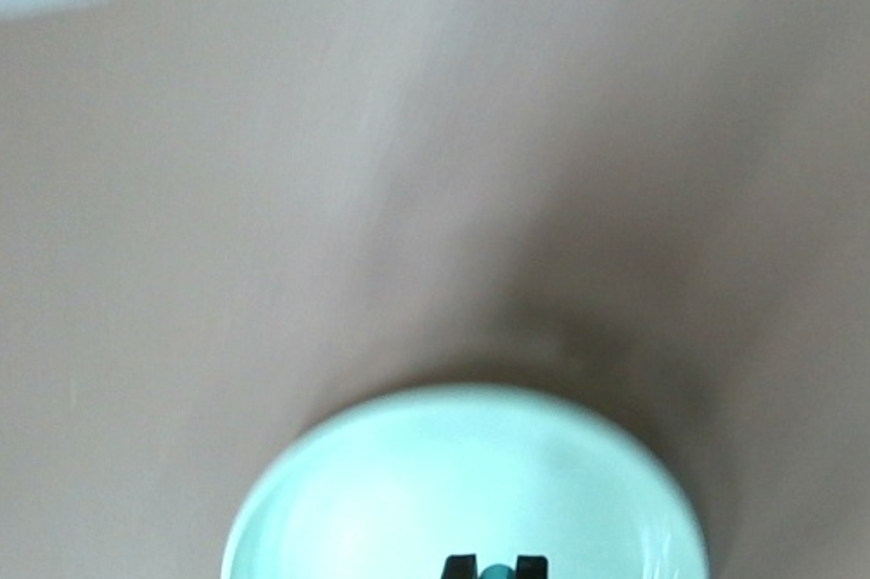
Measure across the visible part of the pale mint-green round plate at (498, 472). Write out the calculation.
True span ≈ 18.0 cm
Edge pixels: (233, 530), (696, 521)
Span in the image = √((696 − 233)² + (530 − 521)²) = 463 px
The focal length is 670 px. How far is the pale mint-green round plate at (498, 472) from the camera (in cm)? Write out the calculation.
Distance from the camera = focal length × true span ÷ span in the image = 670 × 18.0 ÷ 463 = 26.0 cm
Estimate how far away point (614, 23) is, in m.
0.228
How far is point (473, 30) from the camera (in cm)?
22.6
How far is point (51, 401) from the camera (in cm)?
26.1
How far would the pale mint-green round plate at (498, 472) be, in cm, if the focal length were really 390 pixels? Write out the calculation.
Distance from the camera = focal length × true span ÷ span in the image = 390 × 18.0 ÷ 463 = 15.2 cm
